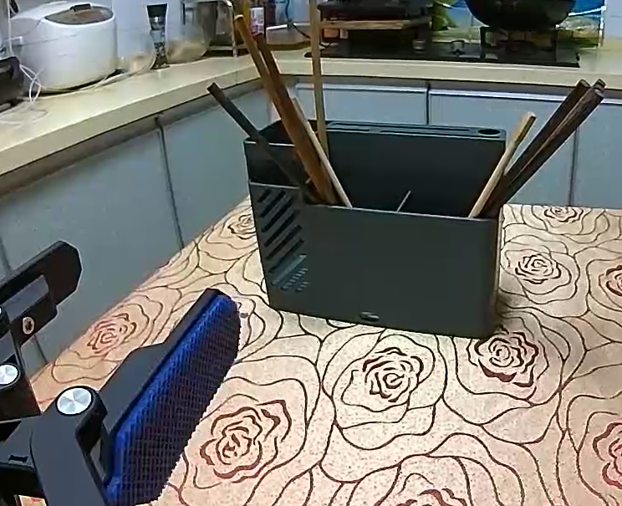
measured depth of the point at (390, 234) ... 0.400 m.
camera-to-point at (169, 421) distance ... 0.092 m.
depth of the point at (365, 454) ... 0.327 m.
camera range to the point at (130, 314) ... 0.498 m.
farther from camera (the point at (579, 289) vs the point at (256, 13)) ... The point at (256, 13).
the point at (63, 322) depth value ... 0.855 m.
